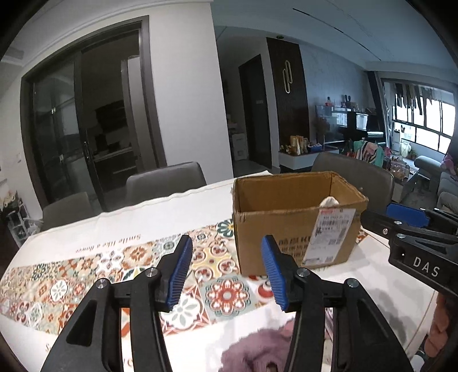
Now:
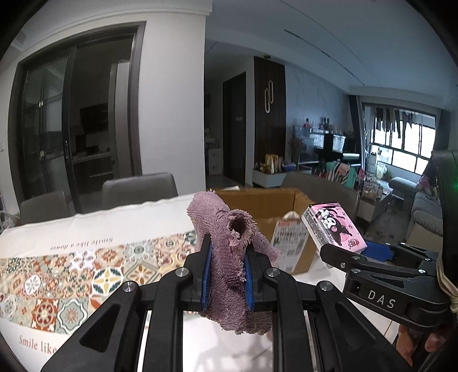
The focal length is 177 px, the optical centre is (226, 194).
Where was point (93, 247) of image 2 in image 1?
[120, 246]
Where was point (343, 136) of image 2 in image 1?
[366, 114]
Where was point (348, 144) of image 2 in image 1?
[371, 122]
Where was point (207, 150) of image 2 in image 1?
[231, 136]
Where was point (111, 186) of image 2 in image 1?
[135, 181]
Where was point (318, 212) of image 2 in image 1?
moved
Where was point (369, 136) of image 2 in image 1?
[392, 113]
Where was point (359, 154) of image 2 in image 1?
[383, 132]
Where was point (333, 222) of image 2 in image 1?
moved
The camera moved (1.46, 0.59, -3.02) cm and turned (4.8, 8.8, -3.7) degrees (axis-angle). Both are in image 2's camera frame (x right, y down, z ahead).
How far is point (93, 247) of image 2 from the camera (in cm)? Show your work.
In image 1: (120, 246)
Lens distortion: too large to triangulate
Depth ≈ 39.9 cm
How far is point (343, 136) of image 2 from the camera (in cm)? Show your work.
In image 1: (366, 114)
Lens distortion: too large to triangulate
Depth ≈ 347.0 cm
